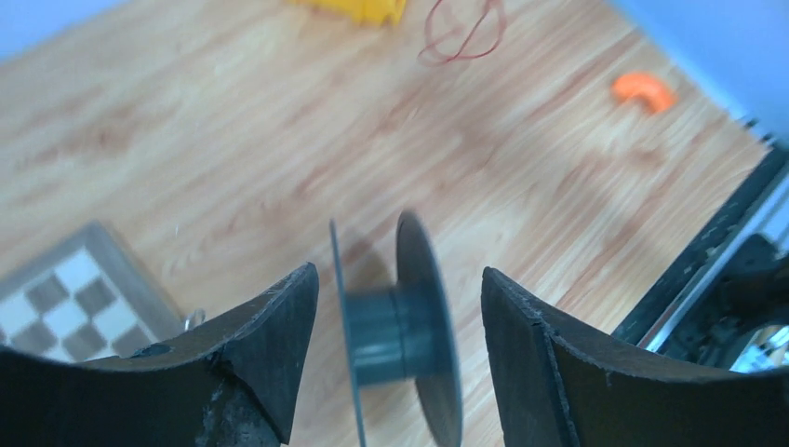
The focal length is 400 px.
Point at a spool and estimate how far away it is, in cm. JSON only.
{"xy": [395, 316], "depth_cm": 30.0}
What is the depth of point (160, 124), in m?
0.465
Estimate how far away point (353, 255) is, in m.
0.452
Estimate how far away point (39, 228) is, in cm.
41.7
